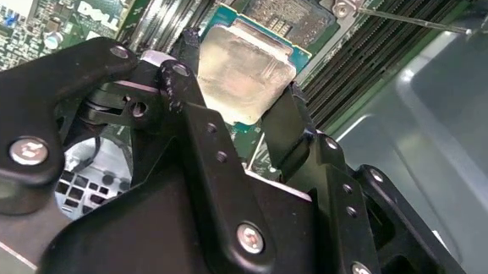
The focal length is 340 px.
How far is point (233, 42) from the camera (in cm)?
13.5
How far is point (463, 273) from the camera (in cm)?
8.5
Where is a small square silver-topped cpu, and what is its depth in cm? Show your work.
Pixel: (246, 70)
Opposite edges: (203, 40), (277, 99)
Apparent span = sqrt((277 - 203)**2 + (99 - 40)**2) = 95 px
Physical span ~ 4.3 cm
Depth = focal length * physical span / apparent span = 340 * 4.3 / 95 = 15.4 cm
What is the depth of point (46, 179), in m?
0.058
